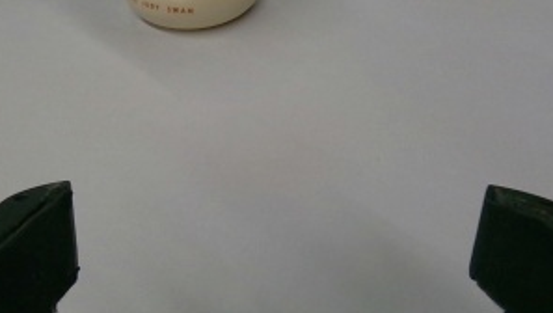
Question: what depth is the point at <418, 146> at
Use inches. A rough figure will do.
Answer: 9 inches.

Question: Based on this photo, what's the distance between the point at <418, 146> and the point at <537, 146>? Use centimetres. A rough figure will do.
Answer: 6 centimetres.

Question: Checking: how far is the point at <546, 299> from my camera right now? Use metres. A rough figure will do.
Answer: 0.07 metres.

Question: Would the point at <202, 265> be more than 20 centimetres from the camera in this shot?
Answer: No.

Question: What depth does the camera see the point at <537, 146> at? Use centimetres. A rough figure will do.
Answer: 22 centimetres.

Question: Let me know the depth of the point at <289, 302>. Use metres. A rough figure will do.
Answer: 0.16 metres.

